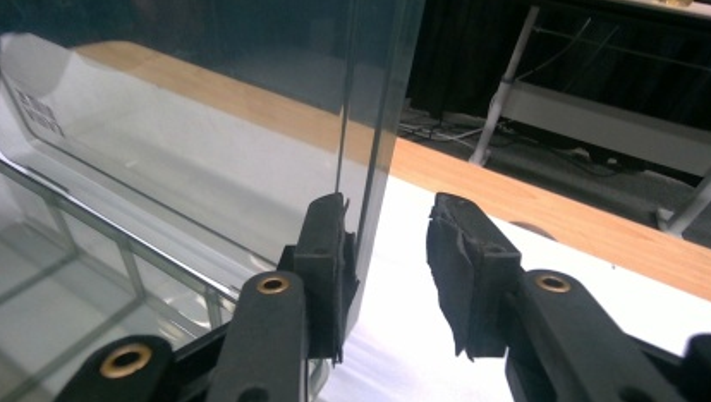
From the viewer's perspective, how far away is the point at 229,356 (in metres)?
0.05

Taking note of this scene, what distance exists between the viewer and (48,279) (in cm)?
17.6

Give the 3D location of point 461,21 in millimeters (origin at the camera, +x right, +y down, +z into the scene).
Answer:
(494, -840, 1740)

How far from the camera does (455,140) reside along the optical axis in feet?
5.89

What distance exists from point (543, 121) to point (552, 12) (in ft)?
1.26

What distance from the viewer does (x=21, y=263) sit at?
0.18m

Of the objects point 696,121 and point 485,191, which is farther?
point 696,121

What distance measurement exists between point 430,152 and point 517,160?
1.50m

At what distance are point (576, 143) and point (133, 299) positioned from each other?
6.627 ft

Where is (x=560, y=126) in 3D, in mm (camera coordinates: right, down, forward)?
(795, -289, 1437)

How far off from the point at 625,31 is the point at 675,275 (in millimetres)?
1544

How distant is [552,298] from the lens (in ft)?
0.21

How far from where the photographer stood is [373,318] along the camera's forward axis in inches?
7.24

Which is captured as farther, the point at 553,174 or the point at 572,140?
the point at 572,140

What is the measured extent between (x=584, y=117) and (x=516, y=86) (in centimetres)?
27.4

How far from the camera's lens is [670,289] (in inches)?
8.94

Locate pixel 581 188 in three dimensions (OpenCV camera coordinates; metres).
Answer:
(0.960, -0.055, 1.576)

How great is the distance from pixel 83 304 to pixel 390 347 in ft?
0.46

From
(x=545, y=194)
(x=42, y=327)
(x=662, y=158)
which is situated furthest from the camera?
(x=662, y=158)

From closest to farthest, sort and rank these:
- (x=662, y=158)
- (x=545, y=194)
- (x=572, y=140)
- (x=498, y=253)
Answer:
(x=498, y=253), (x=545, y=194), (x=662, y=158), (x=572, y=140)

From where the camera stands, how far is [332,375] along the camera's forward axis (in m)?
0.16

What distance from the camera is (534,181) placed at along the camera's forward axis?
5.184ft

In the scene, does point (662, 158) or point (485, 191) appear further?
point (662, 158)
